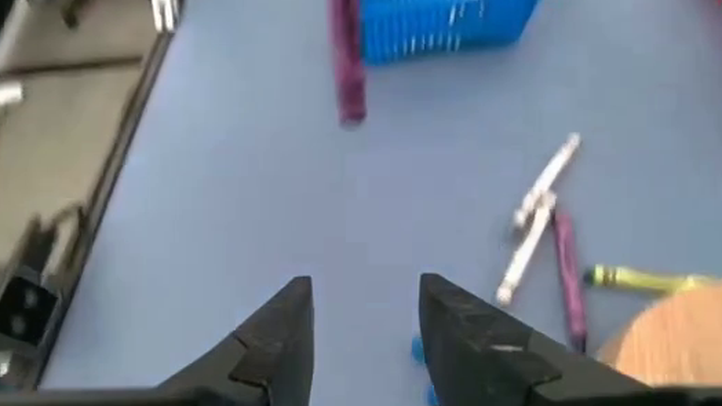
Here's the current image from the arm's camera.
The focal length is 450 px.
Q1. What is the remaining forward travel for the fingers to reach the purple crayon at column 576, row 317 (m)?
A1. 0.114 metres

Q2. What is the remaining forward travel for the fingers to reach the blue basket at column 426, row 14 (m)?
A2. 0.270 metres

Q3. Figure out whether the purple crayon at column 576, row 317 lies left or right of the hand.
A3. right

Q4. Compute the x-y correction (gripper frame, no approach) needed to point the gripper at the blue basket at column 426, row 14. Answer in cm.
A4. right by 6.6 centimetres, up by 8.4 centimetres

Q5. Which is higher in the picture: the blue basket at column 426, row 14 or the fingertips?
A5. the blue basket at column 426, row 14

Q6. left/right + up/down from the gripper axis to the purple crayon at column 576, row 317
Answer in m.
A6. right by 0.127 metres, down by 0.077 metres

